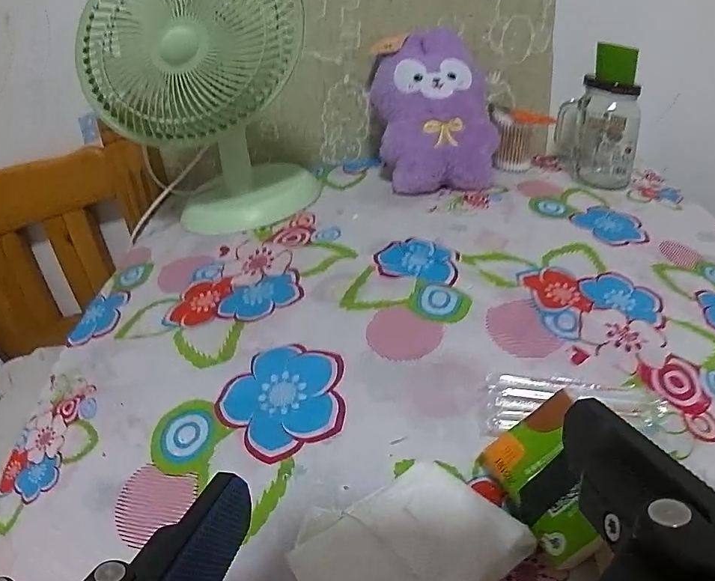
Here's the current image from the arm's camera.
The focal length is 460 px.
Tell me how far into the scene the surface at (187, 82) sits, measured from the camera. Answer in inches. 14.1 in
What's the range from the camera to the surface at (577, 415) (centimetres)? 9.0 cm
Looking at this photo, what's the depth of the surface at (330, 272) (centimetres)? 39.1 cm
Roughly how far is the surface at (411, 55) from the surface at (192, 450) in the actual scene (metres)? 0.479 m
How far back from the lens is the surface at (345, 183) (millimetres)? 566 mm
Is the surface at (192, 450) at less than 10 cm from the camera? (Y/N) N
